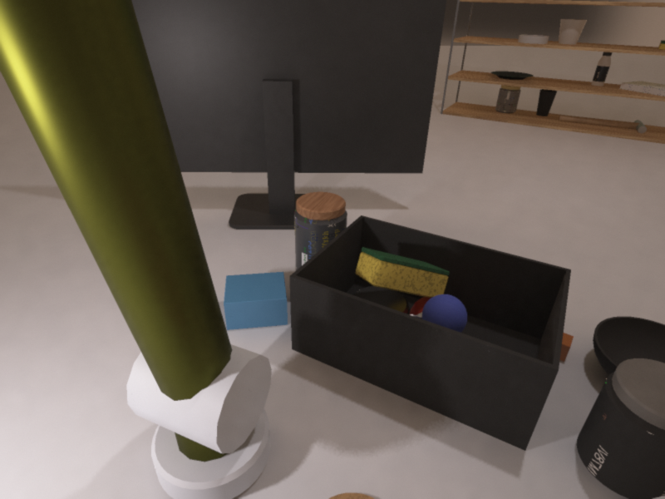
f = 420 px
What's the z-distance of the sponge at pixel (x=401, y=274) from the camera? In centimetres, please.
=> roughly 53.9cm
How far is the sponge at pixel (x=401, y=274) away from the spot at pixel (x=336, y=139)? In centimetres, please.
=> roughly 42.2cm
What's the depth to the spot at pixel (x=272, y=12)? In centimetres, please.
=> roughly 74.5cm
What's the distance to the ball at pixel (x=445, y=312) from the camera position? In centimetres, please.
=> roughly 48.6cm
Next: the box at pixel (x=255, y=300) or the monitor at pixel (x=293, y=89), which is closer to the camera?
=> the box
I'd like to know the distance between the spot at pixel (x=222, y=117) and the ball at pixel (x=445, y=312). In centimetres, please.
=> roughly 59.1cm
